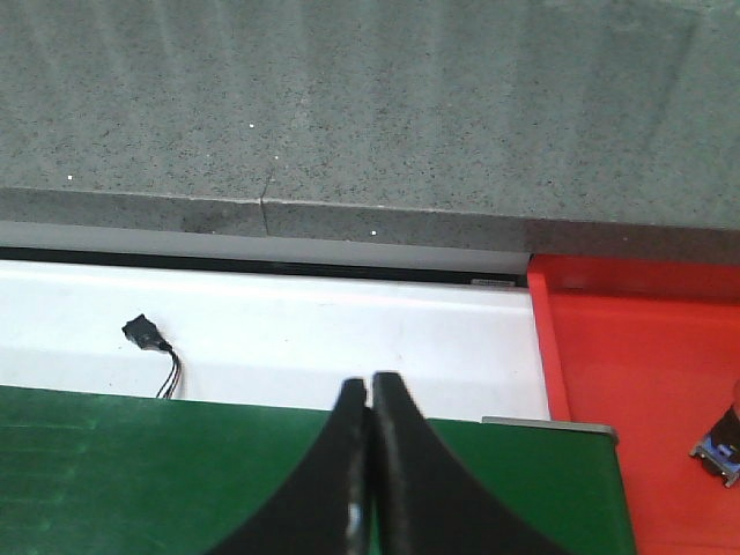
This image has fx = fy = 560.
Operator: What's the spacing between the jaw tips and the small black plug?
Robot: 40.5 centimeters
